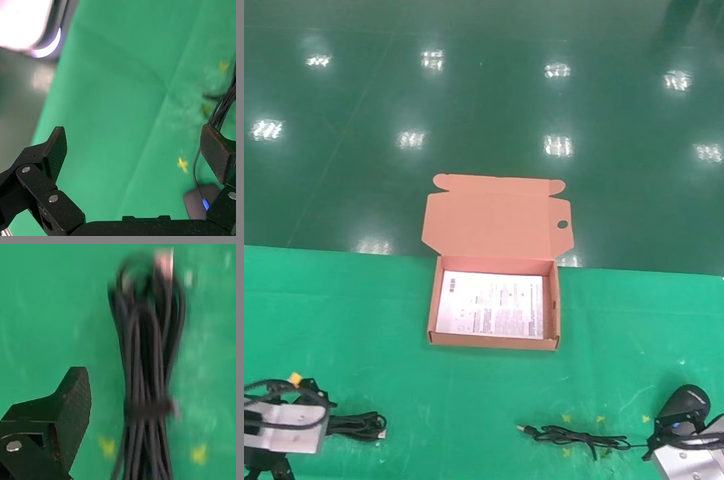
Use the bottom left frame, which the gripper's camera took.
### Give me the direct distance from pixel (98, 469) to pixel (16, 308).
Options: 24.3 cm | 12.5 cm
12.5 cm

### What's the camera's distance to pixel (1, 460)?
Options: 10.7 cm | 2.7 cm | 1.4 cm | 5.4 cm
10.7 cm

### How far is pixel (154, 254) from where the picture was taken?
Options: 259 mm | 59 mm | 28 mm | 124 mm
259 mm

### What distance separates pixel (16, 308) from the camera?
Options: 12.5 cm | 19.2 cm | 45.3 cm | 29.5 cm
29.5 cm

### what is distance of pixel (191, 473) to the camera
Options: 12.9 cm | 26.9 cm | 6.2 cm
26.9 cm

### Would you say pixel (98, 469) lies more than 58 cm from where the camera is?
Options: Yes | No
No

